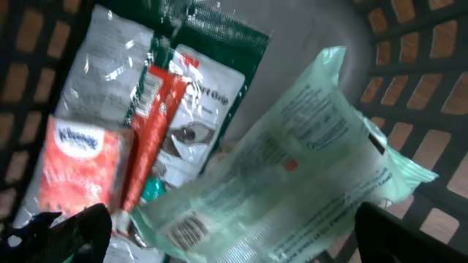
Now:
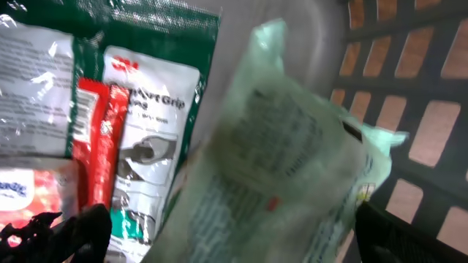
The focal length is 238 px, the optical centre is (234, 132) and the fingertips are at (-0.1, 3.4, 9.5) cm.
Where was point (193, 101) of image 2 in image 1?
[235, 101]
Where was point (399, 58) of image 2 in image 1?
[411, 95]
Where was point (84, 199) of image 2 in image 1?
[132, 163]
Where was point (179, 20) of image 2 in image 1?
[237, 34]
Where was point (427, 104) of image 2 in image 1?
[427, 132]
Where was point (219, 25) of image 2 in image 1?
[267, 44]
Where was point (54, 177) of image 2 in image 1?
[119, 138]
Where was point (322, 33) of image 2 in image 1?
[351, 66]
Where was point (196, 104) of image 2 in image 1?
[236, 104]
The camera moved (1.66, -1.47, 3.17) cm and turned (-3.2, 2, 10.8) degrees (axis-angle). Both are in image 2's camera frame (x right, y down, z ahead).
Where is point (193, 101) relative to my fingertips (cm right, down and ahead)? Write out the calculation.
In image 1: (235, 101)
Lens distortion: small
With the camera's turn undone = (235, 101) rotated by (3.2, -2, -10.8) degrees = (220, 89)
Parallax in x = 220 - 193 = 27 px
Pixels from centre = 220 - 234 = -14 px
Depth = (focal length * move right - pixels from centre * move ahead) / parallax = (238 * 1.66 - (-14) * 3.17) / 27 = (395.08 - (-44.38)) / 27 = 439.46 / 27 = 16.3 cm
Right of the camera = (x - centre x) * depth / focal length = (193 - 234) * 16.3 / 238 = -2.8 cm
Down from the camera = (y - centre y) * depth / focal length = (101 - 132) * 16.3 / 238 = -2.1 cm
From the fingertips = (right, down, depth) - fingertips = (-2.8, -2.1, 16.3) - (-0.1, 3.4, 9.5) = (-2.7, -5.5, 6.8) cm
If I closed now, would that point be between the fingertips? no
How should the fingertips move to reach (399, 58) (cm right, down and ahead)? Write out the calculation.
In image 1: (411, 95)
Lens distortion: small
With the camera's turn undone = (411, 95) rotated by (3.2, -2, -10.8) degrees = (390, 51)
Parallax in x = 390 - 399 = -9 px, too small to triangulate
Depth by eye: about 11.8 cm
Right of the camera = (x - centre x) * depth / focal length = (399 - 234) * 11.8 / 238 = 8.2 cm
Down from the camera = (y - centre y) * depth / focal length = (58 - 132) * 11.8 / 238 = -3.7 cm
From the fingertips = (right, down, depth) - fingertips = (8.2, -3.7, 11.8) - (-0.1, 3.4, 9.5) = (8.3, -7.1, 2.3) cm
If I closed now, would that point be between the fingertips? no
